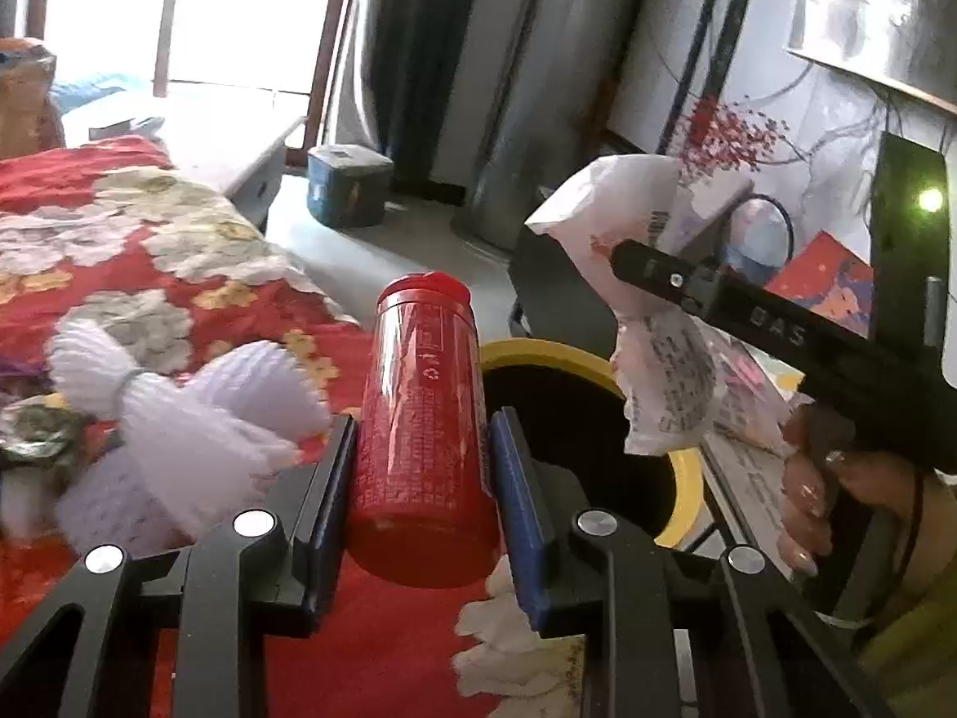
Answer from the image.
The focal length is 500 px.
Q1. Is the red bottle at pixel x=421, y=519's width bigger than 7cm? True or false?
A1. False

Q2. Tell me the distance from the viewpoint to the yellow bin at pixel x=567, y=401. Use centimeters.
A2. 53.5cm

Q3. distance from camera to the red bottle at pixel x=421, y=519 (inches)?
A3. 3.4in

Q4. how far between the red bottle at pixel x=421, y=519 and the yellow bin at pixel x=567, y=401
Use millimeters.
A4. 480mm

